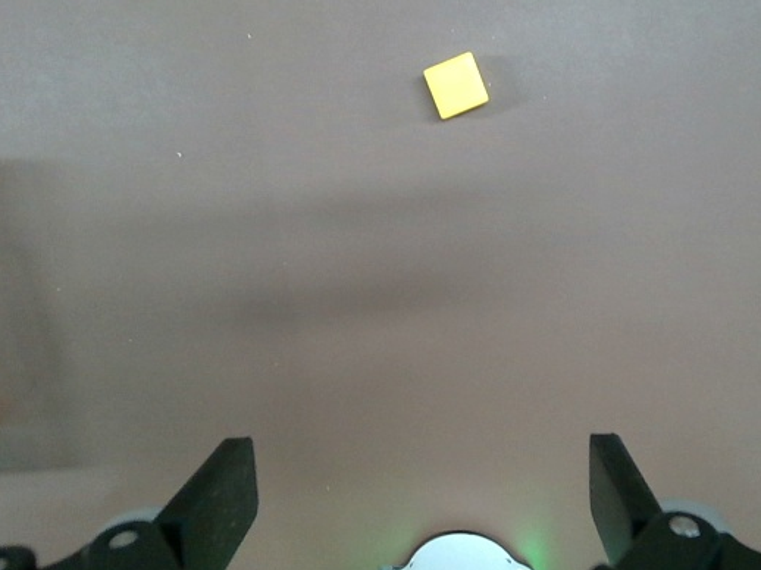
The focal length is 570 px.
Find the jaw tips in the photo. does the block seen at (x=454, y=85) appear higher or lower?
higher
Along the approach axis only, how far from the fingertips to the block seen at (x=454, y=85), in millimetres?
413
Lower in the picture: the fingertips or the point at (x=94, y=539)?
the point at (x=94, y=539)
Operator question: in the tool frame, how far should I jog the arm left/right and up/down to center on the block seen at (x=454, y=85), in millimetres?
right: 9, up: 161
